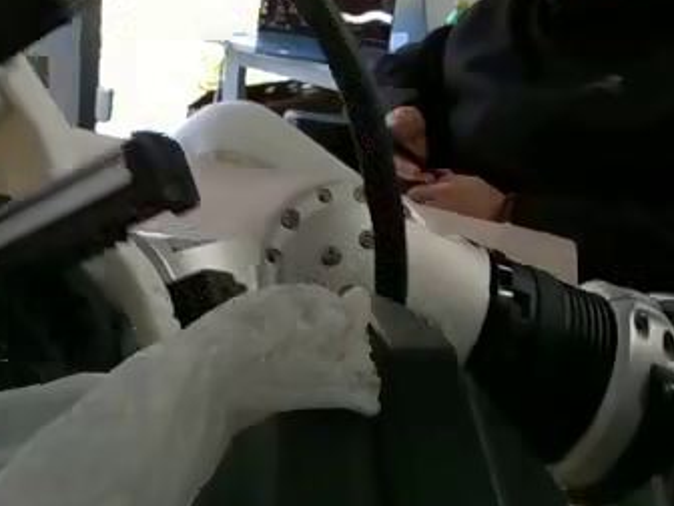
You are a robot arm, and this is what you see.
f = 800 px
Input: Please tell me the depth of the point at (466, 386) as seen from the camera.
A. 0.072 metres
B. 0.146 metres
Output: A
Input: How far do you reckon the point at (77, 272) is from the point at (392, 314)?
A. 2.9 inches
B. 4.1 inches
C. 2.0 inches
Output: A
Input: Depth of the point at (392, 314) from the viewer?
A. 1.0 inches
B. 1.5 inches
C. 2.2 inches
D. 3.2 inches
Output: D
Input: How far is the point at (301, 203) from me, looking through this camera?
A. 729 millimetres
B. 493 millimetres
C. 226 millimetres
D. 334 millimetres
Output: C
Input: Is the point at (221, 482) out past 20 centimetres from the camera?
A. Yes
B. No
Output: B
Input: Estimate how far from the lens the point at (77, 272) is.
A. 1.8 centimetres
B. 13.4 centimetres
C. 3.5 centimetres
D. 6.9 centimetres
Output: B
